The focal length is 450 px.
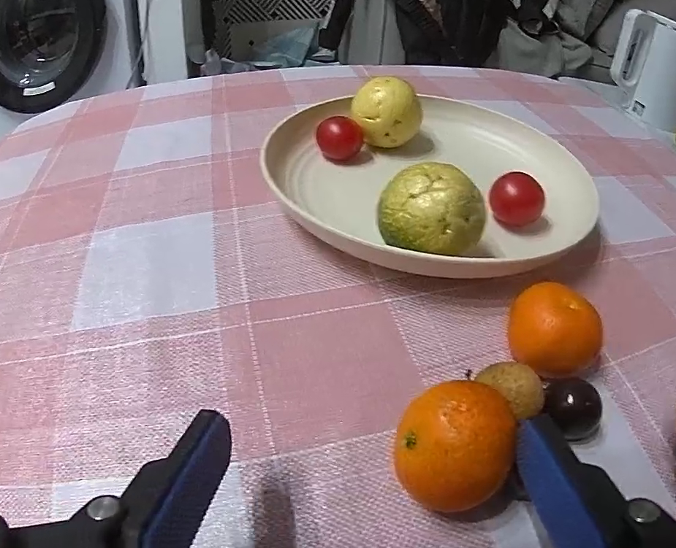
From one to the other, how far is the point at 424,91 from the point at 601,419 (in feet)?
1.142

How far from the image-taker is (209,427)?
3.96 inches

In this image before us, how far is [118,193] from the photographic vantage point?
264 millimetres

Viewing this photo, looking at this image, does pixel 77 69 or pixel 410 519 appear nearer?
pixel 410 519

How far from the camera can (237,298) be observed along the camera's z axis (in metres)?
0.197

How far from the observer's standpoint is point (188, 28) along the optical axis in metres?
1.170

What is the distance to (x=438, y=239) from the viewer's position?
0.579 feet

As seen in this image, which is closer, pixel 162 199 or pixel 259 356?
pixel 259 356

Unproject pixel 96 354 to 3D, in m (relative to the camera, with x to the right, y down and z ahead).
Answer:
(-0.103, 0.033, 0.170)

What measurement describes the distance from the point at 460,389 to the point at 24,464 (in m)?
0.161

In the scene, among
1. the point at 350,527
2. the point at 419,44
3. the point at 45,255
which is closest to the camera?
the point at 350,527

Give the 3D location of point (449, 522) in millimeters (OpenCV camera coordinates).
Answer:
(34, 79, 124)

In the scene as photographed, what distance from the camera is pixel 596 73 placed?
1093 mm

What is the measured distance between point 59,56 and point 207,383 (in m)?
1.379

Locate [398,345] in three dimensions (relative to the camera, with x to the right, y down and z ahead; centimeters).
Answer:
(2.4, 2.9, 17.9)

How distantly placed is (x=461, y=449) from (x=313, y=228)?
0.118 meters

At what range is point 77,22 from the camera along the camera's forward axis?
0.926m

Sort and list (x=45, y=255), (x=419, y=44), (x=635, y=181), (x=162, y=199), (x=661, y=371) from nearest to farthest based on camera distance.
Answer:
1. (x=661, y=371)
2. (x=45, y=255)
3. (x=162, y=199)
4. (x=635, y=181)
5. (x=419, y=44)

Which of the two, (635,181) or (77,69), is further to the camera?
(77,69)

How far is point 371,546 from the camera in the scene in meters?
0.119

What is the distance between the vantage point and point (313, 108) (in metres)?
0.293
